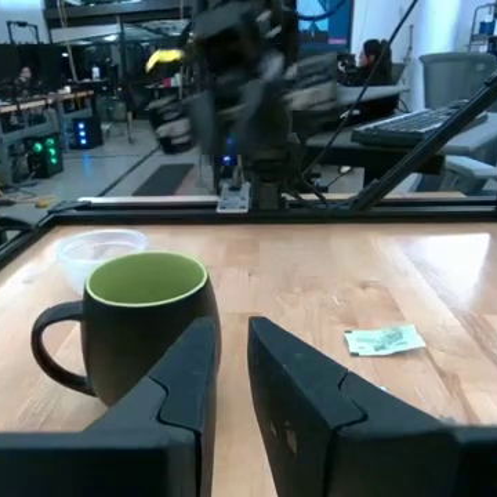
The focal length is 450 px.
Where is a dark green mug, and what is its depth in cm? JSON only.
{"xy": [164, 304], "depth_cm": 27.5}
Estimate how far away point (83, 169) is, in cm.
513.7
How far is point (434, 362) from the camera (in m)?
0.366
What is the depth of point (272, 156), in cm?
69.2
